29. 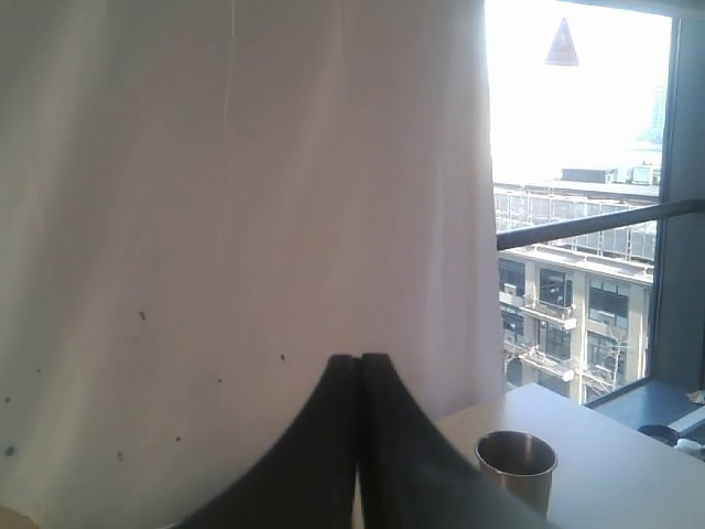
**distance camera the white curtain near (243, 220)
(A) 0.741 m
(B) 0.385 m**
A

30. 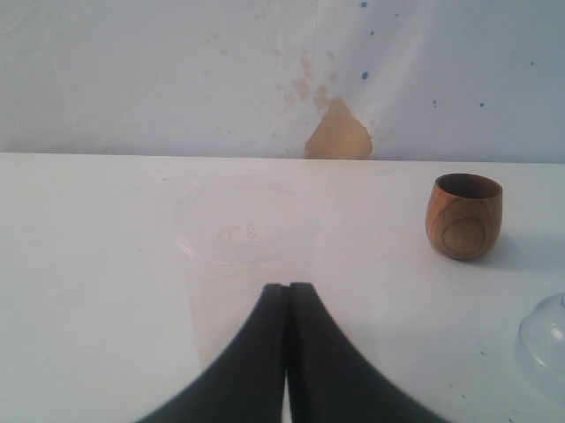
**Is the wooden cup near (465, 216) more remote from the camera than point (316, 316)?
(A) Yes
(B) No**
A

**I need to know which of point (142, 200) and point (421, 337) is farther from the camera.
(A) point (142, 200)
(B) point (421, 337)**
A

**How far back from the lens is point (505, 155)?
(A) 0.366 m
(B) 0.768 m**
B

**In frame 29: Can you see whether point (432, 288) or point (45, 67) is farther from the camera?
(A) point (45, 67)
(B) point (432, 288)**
B

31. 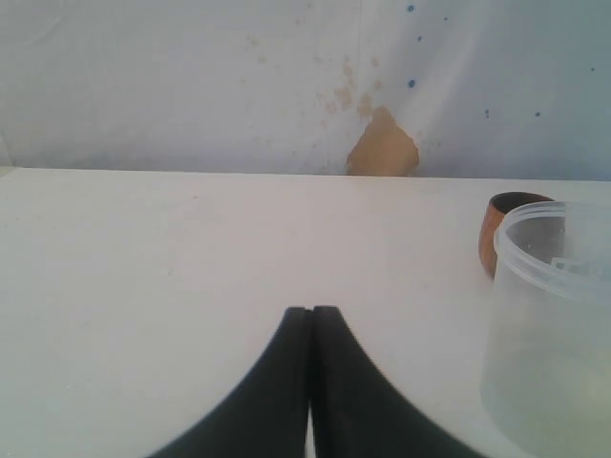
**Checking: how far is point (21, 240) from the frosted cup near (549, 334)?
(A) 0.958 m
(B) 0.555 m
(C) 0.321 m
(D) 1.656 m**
B

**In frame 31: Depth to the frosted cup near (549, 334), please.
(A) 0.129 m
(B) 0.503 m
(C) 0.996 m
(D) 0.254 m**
D

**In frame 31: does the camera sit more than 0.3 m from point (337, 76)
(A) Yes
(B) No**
A

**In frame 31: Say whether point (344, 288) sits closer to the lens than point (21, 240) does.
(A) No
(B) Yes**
B

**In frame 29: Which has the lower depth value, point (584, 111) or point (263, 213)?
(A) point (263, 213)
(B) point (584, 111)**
A

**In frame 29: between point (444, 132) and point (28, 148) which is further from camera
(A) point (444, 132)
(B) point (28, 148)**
A

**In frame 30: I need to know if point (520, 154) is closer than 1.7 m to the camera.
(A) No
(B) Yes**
B

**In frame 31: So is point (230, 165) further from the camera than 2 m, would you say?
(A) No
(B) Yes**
A

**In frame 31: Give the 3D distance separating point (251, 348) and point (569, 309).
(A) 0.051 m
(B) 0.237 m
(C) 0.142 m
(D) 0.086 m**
B

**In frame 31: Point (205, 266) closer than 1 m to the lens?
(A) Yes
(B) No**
A

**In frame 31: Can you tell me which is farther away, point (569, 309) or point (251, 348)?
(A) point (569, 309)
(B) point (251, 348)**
B

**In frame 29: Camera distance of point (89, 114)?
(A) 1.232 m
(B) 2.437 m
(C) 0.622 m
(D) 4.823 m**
C

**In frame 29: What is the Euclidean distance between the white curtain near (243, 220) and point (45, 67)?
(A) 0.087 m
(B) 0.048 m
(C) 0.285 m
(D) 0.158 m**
C

